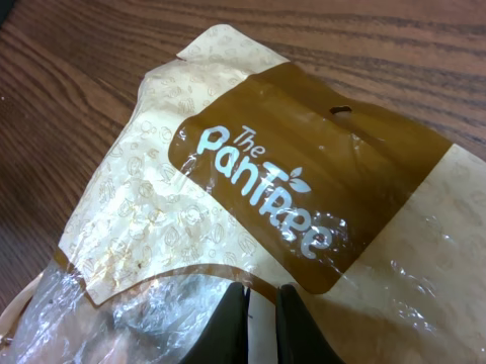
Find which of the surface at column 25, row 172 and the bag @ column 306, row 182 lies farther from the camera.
the surface at column 25, row 172
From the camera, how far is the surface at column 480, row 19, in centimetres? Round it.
10 cm
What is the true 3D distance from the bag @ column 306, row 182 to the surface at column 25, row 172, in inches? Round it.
7 in
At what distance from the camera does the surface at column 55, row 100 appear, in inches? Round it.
8 in
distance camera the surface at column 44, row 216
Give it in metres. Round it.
0.18 m
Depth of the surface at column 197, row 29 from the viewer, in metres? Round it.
0.16 m
